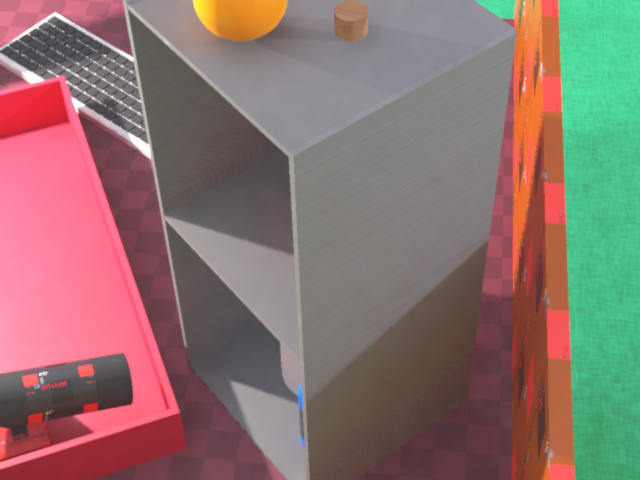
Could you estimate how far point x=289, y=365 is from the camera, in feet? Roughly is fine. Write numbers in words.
four feet
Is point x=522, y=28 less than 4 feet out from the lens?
no
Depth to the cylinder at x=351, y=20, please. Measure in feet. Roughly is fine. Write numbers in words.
three feet
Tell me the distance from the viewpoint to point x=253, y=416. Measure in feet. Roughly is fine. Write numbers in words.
four feet
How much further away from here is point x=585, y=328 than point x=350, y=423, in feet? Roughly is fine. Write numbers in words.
four feet
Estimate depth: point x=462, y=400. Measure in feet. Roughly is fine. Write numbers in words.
four feet
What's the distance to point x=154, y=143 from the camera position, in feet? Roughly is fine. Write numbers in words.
four feet
